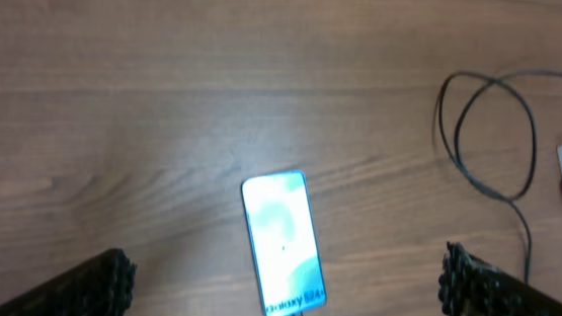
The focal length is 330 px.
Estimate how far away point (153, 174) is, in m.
0.349
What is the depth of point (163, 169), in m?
0.353
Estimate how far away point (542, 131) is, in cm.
54.8
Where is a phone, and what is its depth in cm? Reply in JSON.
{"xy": [274, 192], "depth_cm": 37.8}
